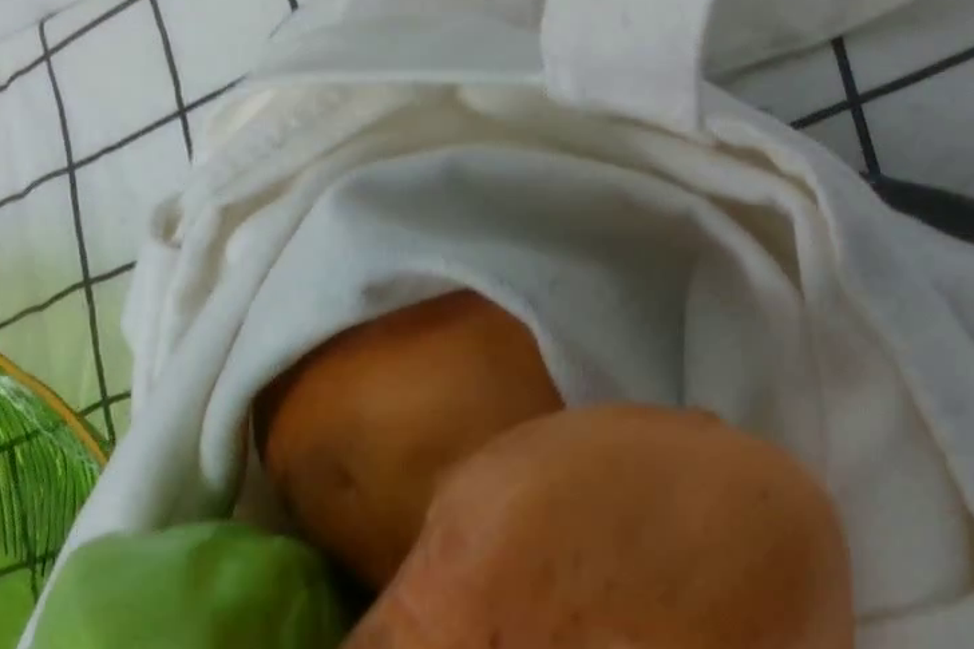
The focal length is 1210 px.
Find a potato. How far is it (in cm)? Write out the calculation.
Pixel: (426, 380)
Edge pixels: (295, 518), (500, 309)
Apparent span = √((500 - 295)² + (518 - 309)²) = 293 px
Physical span ≈ 4.4 cm
Distance = focal length × physical span / apparent span = 1210 × 4.4 / 293 = 18.2 cm
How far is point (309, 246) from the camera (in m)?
0.18
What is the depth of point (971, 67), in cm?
27.9
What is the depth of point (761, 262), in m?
0.18
